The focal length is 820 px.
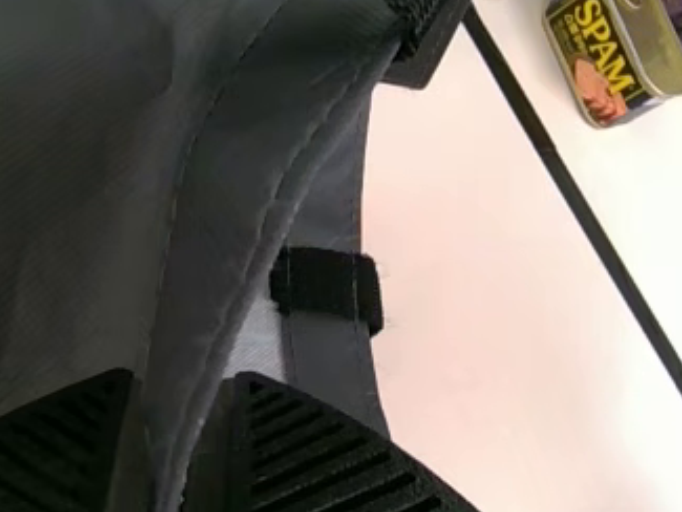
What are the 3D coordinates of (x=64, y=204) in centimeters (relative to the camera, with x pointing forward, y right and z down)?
(21.3, -7.4, -1.4)

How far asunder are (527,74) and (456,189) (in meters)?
0.11

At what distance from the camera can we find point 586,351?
0.46m

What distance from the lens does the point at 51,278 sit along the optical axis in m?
0.21

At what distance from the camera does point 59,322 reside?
207 millimetres

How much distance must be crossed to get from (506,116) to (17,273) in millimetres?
332

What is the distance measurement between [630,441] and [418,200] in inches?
7.07

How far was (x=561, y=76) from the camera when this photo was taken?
20.62 inches

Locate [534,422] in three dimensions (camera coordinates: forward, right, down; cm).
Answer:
(41.9, 9.6, 8.4)

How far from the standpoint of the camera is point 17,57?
0.21m

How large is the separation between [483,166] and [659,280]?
14.8 cm

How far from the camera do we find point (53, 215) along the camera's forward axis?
21.3cm

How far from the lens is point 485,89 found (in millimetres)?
476

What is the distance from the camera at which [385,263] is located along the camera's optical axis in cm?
39.0

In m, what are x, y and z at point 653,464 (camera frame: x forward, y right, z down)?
(0.465, 0.171, 0.116)

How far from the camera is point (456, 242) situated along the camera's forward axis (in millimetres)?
423

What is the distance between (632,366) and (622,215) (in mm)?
95
